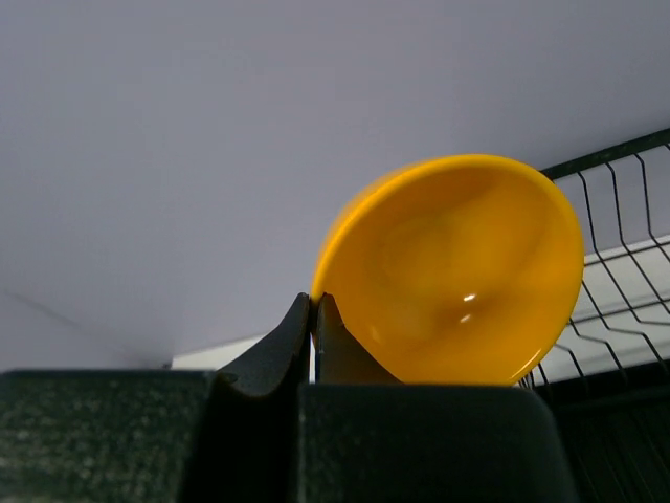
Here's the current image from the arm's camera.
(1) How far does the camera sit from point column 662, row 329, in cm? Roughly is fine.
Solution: 32 cm
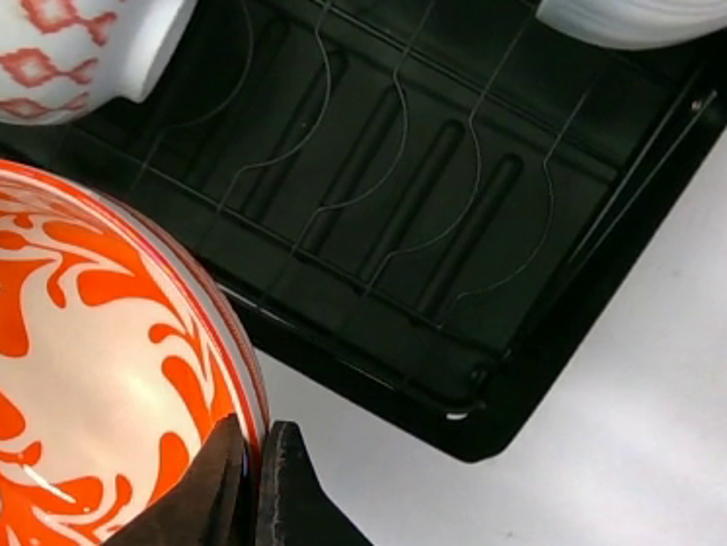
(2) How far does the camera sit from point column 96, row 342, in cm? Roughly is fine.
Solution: 18 cm
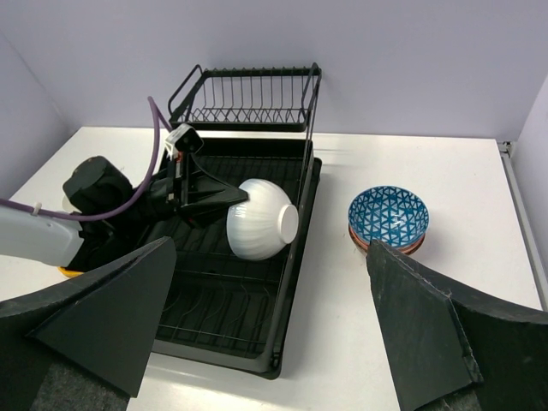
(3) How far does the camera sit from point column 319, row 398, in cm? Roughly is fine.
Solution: 44 cm
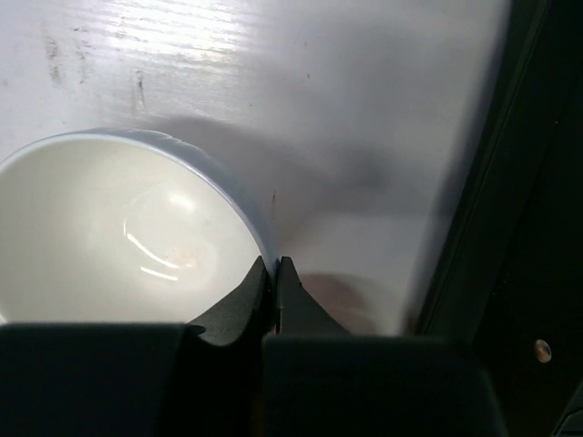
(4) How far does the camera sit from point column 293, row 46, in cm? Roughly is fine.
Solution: 17 cm
